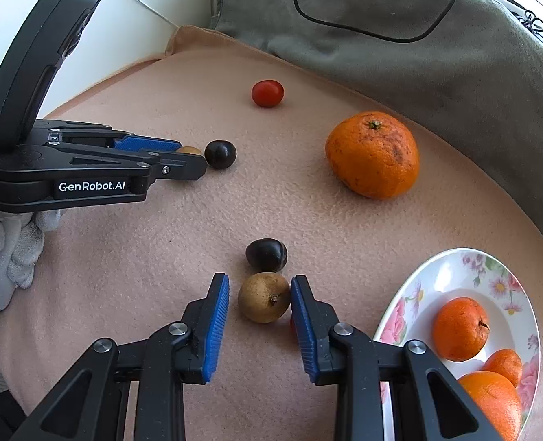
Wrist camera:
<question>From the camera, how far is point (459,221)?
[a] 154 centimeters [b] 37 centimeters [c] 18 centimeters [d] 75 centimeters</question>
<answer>[c]</answer>
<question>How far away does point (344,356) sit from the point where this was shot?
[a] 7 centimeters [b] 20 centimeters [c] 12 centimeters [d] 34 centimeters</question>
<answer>[a]</answer>
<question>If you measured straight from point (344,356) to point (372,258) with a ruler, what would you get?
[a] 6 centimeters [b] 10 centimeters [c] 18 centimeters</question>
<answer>[b]</answer>
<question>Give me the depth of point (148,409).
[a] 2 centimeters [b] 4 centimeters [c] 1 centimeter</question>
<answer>[b]</answer>
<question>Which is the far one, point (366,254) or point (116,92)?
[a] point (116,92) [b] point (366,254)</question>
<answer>[a]</answer>
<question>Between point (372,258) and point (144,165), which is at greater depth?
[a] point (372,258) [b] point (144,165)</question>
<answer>[a]</answer>
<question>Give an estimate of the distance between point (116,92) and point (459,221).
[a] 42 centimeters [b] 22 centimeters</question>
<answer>[a]</answer>
